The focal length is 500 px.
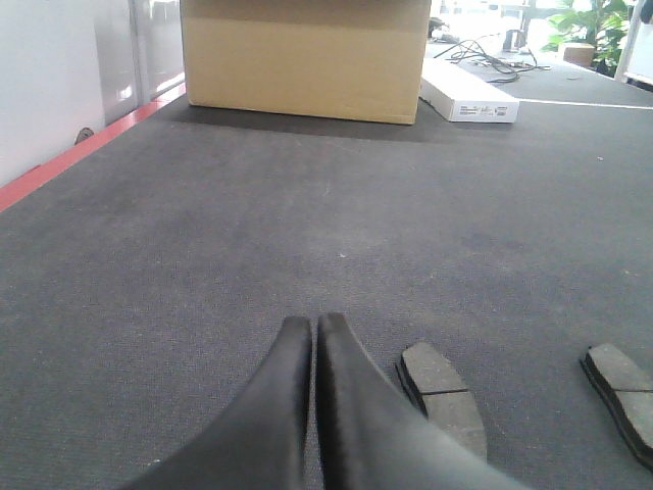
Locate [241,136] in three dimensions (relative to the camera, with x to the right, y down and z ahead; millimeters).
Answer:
(-123, -150, 858)

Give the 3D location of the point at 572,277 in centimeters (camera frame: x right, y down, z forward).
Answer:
(24.7, 5.0, 48.1)

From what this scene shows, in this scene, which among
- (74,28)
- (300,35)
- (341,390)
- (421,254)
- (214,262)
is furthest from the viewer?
(300,35)

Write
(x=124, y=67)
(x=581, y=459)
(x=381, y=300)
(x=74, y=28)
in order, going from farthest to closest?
(x=124, y=67), (x=74, y=28), (x=381, y=300), (x=581, y=459)

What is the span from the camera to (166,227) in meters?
0.54

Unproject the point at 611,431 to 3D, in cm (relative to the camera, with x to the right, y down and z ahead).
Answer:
(18.6, 12.9, 31.5)

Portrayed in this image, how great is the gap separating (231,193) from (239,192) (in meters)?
0.01

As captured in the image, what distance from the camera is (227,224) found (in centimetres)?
55.0

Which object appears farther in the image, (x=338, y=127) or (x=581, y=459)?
(x=338, y=127)

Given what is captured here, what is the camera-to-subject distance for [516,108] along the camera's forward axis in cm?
102.9

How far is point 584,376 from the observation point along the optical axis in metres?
0.36

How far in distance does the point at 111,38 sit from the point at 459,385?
0.88 m

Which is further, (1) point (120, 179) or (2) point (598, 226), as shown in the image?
(1) point (120, 179)

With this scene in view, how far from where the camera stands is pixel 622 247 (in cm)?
54.5

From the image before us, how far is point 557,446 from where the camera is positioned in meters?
0.30

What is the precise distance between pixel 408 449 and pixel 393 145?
81.1 cm

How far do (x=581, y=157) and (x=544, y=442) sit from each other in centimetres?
67.1

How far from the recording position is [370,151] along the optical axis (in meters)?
0.82

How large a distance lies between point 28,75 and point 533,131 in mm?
875

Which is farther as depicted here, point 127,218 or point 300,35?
point 300,35

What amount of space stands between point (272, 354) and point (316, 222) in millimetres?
462

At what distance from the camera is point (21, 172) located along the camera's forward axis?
26.66 inches

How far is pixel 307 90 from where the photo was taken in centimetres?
97.4
